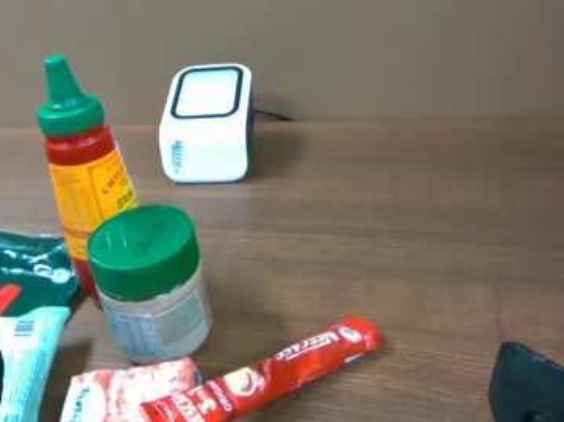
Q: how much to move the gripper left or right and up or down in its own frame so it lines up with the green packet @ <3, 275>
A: left: 19.6 centimeters, down: 16.6 centimeters
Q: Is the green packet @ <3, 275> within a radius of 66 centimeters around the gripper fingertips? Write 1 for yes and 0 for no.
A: 1
